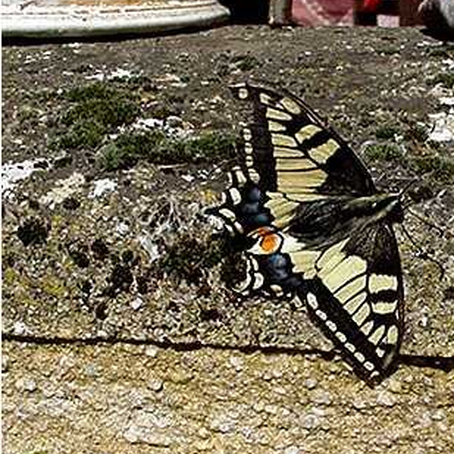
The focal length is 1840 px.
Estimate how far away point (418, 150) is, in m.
0.428
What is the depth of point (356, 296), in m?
0.409
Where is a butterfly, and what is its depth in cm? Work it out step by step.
Position in the image: (316, 228)
Endpoints: (240, 84), (387, 372)
Apparent size = √((387 − 240)² + (372 − 84)²) = 323 px
True size ≈ 7.2 cm
Depth = focal length × true size ÷ apparent size = 1840 × 7.2 ÷ 323 = 41.0 cm
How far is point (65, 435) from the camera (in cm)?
43.0
